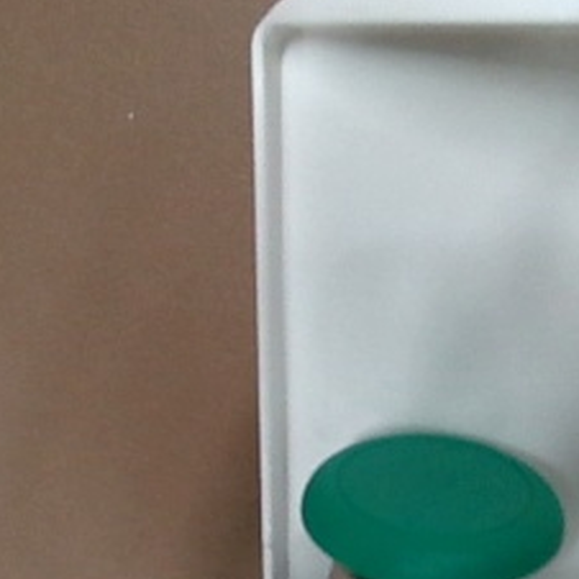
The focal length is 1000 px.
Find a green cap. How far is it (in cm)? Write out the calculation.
Pixel: (441, 518)
Opposite edges: (303, 518), (562, 518)
Span in the image = 562 - 303 = 259 px
Real span ≈ 4.8 cm
Distance = focal length * real span / span in the image = 1000 * 4.8 / 259 = 18.5 cm
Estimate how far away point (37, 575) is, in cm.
28.4
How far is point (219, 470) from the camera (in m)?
0.262
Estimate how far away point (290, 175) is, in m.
0.224
